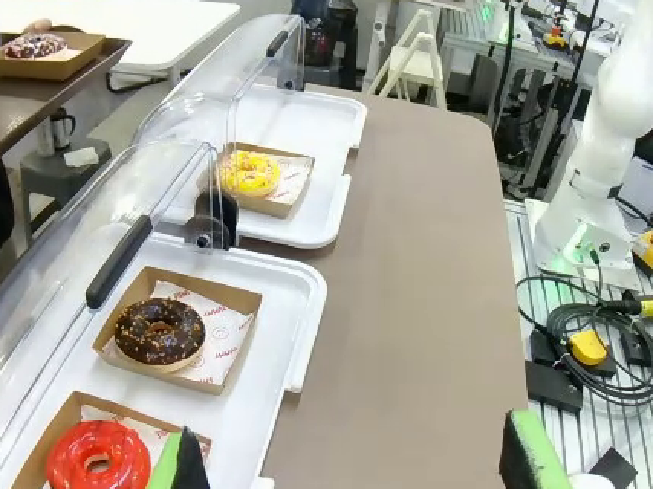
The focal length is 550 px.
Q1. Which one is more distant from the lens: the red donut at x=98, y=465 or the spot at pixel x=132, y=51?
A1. The spot at pixel x=132, y=51.

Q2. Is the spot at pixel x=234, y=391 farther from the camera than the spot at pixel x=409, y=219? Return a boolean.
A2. False

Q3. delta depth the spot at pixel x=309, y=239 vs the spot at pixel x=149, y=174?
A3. 192 millimeters.

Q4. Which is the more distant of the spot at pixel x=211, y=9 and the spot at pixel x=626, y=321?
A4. The spot at pixel x=211, y=9.

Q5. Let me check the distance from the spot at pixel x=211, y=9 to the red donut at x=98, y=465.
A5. 1465 millimeters.

